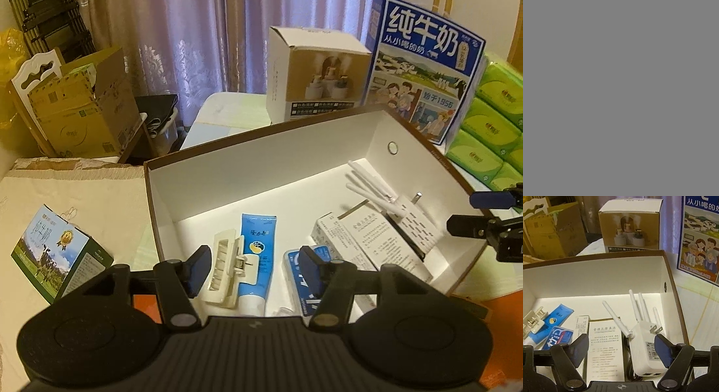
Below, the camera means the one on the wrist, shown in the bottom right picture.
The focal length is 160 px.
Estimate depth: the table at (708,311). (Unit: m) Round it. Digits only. 0.32
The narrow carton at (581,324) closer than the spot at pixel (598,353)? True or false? false
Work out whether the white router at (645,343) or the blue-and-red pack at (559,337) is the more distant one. blue-and-red pack
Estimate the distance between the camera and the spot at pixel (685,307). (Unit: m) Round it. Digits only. 0.34
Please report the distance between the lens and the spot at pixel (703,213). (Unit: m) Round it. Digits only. 0.28
